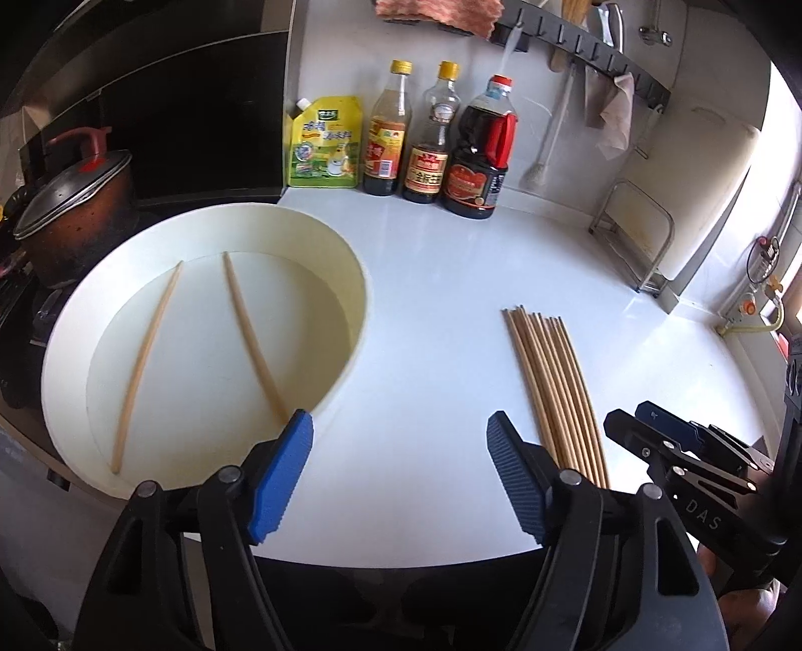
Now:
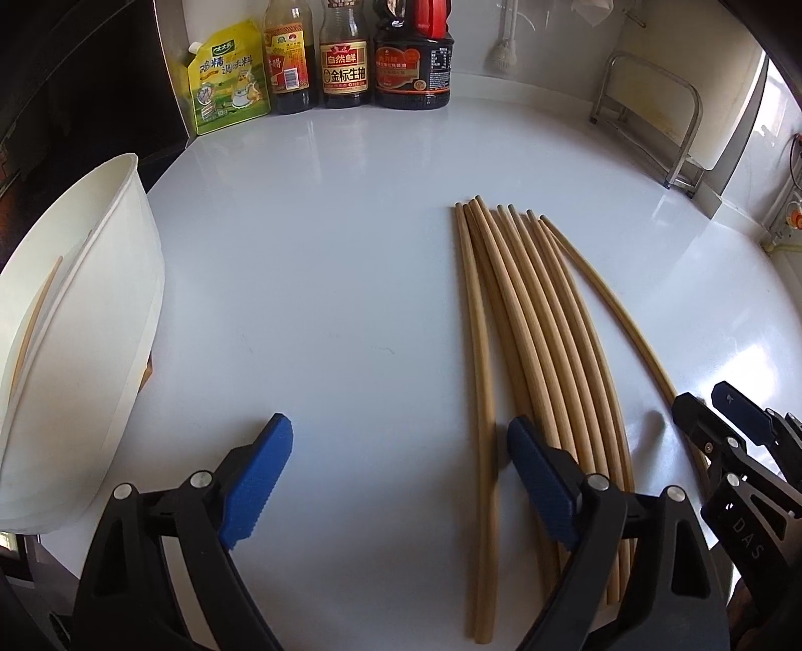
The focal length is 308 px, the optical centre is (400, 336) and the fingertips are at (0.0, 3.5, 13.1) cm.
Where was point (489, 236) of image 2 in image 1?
[531, 334]
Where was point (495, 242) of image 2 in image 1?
[534, 338]
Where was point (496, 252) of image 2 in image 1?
[535, 344]
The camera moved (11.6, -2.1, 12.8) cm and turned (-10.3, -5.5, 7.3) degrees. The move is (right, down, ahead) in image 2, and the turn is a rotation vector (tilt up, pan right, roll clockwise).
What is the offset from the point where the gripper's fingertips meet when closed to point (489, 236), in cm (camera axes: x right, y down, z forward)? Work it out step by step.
Same point in image 1: (531, 334)
Lens distortion: too large to triangulate
Depth by eye ≈ 16.7 cm
Right of the camera ≈ 5.2 cm
Down from the camera ≈ -5.8 cm
Offset = (right, down, depth) - fingertips = (5.2, -5.8, 16.7) - (0.0, 3.5, 13.1) = (5.2, -9.3, 3.6) cm
If I closed now, would that point be between the fingertips? no
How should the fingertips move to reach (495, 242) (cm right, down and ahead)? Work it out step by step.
Same point in image 1: (534, 338)
Lens distortion: too large to triangulate
Depth by eye ≈ 16.6 cm
Right of the camera ≈ 5.5 cm
Down from the camera ≈ -5.4 cm
Offset = (right, down, depth) - fingertips = (5.5, -5.4, 16.6) - (0.0, 3.5, 13.1) = (5.5, -8.9, 3.5) cm
If I closed now, would that point be between the fingertips? no
